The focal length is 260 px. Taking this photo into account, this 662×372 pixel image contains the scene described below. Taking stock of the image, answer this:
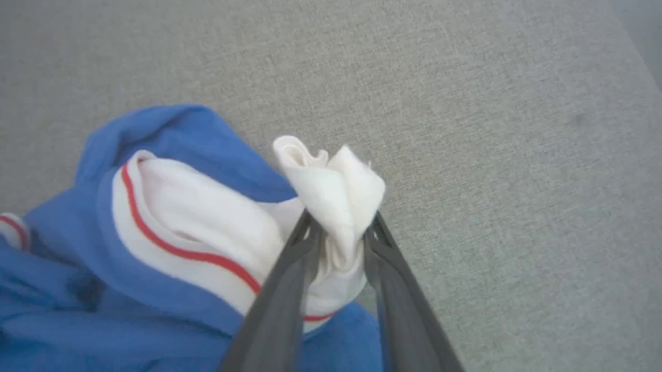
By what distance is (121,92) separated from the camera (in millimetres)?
147

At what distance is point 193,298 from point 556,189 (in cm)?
19.4

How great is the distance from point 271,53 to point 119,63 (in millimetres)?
96

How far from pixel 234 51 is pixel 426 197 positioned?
0.463ft

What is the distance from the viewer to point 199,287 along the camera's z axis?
103 mm

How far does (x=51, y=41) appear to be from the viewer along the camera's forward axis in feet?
0.529

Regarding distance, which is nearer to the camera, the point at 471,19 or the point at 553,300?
the point at 553,300

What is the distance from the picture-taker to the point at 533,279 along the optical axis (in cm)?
13.3

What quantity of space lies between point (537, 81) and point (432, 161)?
0.090 metres

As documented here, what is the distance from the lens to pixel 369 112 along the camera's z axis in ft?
0.473

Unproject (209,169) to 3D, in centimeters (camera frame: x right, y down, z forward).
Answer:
(-6.1, -0.7, 12.7)

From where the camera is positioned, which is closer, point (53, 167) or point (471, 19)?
point (53, 167)

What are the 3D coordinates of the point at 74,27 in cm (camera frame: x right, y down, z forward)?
(-17.5, -10.7, 16.3)

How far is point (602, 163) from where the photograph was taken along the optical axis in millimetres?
147

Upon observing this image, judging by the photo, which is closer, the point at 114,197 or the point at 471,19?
the point at 114,197

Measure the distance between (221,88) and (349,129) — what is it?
7.8cm

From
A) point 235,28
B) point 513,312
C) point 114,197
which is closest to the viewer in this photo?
point 114,197

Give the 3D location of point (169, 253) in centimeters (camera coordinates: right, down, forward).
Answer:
(-6.6, 2.9, 10.2)

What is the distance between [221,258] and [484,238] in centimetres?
13.0

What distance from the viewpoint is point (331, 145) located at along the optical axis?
0.139 m

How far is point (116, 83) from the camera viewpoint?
0.149 meters

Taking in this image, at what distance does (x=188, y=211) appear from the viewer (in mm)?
104

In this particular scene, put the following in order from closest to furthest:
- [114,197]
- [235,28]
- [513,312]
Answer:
[114,197] → [513,312] → [235,28]
